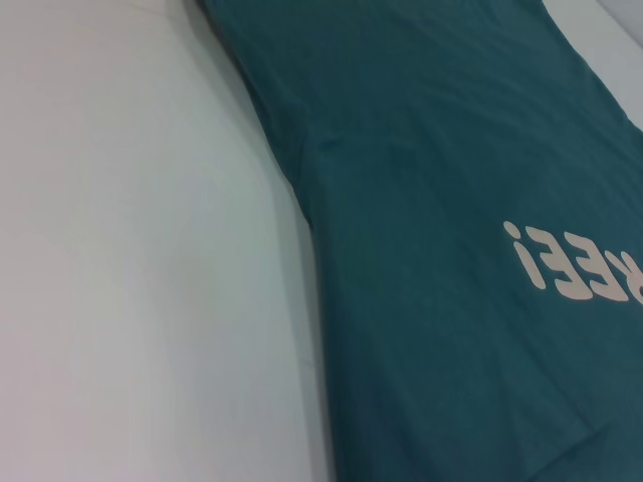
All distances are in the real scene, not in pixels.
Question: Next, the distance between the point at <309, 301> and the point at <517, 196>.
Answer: roughly 21.8 centimeters

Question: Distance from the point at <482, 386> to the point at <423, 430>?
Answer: roughly 4.8 centimeters

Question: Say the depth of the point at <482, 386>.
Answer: roughly 26.9 centimeters

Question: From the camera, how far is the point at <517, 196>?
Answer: roughly 41.9 centimeters

